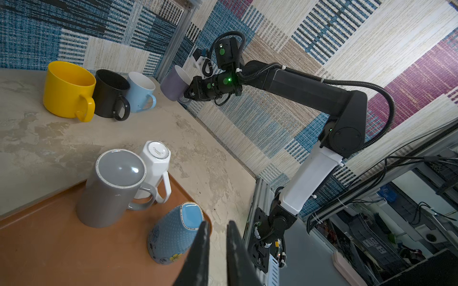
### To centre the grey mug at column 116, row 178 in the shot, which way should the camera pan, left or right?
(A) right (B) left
B

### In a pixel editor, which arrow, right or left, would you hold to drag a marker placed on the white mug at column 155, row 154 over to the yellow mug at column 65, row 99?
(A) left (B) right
A

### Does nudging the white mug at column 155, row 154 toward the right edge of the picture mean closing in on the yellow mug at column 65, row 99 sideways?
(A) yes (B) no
B

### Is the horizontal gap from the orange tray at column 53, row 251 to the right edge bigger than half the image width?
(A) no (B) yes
B

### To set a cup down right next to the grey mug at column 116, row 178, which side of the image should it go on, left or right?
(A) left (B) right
A

